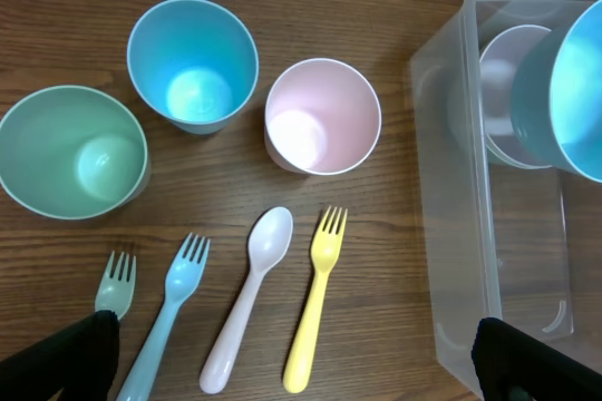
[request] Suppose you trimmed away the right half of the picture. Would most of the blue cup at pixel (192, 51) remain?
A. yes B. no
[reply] A
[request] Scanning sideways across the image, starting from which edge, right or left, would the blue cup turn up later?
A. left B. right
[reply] B
